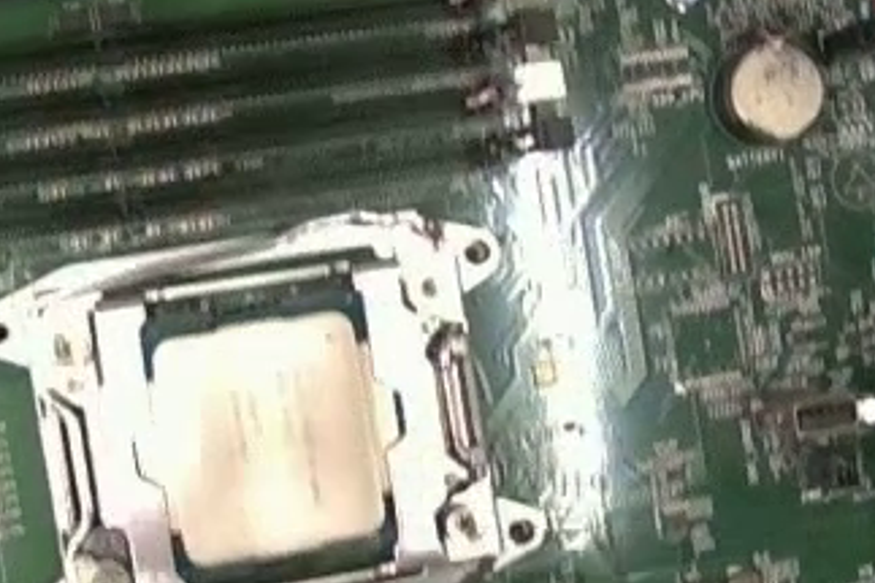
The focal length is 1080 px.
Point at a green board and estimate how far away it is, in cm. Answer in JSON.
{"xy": [697, 375], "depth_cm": 21.9}
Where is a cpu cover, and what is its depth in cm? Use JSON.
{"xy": [128, 535], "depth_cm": 19.8}
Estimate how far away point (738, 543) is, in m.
0.220
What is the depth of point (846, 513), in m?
0.223
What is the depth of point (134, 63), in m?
0.205
